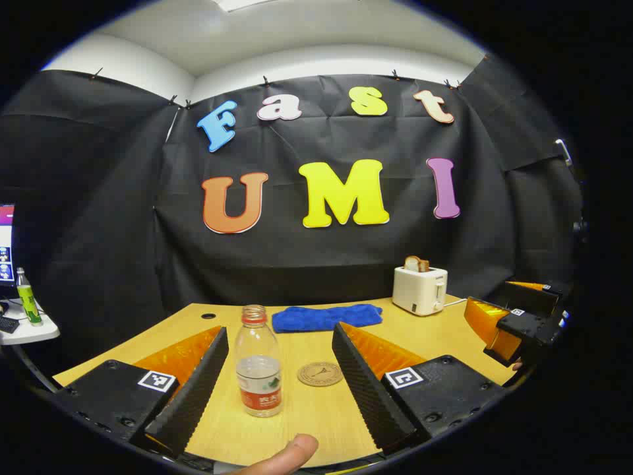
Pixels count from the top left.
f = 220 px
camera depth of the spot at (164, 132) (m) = 0.72
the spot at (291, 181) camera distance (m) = 0.78
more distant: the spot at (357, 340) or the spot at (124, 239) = spot at (124, 239)
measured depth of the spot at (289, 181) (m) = 0.78
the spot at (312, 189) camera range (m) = 0.77
